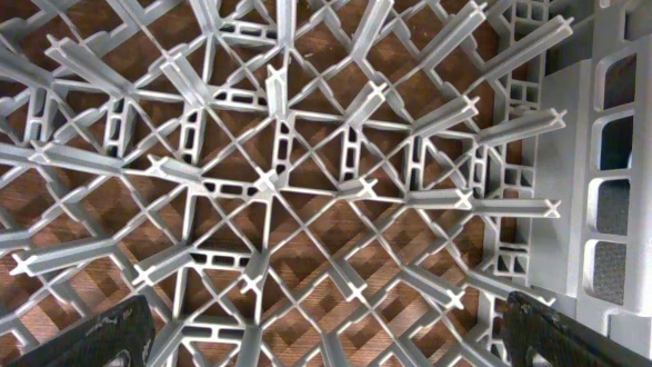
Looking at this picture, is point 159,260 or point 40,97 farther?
point 40,97

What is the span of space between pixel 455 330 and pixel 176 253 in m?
0.20

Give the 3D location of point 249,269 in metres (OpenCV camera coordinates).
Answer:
(-0.041, 0.046, 0.191)

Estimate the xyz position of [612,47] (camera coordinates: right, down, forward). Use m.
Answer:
(0.185, -0.088, 0.229)

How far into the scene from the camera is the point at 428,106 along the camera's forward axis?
284mm

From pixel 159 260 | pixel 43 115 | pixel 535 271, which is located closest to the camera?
pixel 159 260

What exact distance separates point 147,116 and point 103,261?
0.11 metres

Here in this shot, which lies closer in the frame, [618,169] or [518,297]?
[518,297]

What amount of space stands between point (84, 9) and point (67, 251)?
0.18m

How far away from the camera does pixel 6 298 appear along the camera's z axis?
0.24 m

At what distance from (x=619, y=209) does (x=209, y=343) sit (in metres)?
0.34

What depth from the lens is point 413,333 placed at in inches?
10.35

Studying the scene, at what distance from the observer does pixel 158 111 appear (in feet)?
0.86

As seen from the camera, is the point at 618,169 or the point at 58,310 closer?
the point at 618,169

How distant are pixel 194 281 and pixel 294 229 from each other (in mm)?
80

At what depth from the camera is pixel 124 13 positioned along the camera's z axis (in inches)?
9.67

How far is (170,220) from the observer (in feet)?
0.85

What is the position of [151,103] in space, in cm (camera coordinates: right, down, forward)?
(-12.6, -5.7, 26.1)

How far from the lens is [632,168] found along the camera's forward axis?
0.675 feet

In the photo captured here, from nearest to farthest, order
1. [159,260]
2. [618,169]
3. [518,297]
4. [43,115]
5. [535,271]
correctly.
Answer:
[518,297], [159,260], [618,169], [43,115], [535,271]

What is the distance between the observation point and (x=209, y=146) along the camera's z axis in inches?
10.38

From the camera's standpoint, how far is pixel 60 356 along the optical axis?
0.07m

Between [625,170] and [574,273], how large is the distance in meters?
0.07
